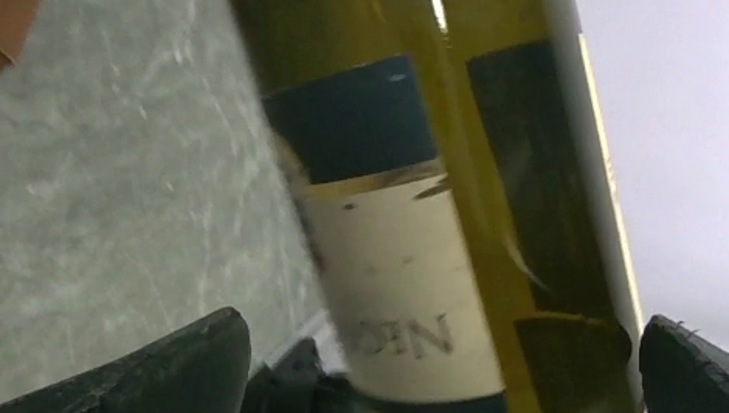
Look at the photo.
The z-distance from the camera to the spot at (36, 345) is 50.7 centimeters.
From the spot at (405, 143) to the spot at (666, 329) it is 6.1 centimeters.
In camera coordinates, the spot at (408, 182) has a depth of 12.6 centimeters.
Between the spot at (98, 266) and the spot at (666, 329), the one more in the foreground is the spot at (666, 329).
